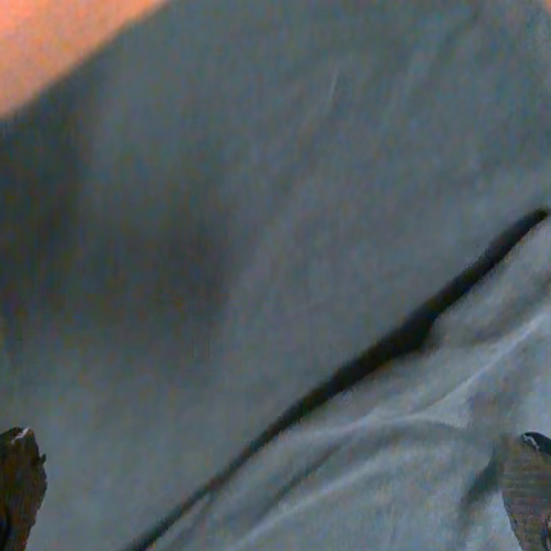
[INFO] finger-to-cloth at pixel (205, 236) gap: 19.0 cm
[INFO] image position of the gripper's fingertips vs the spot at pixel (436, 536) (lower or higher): higher
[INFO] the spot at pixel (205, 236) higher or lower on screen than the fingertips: higher
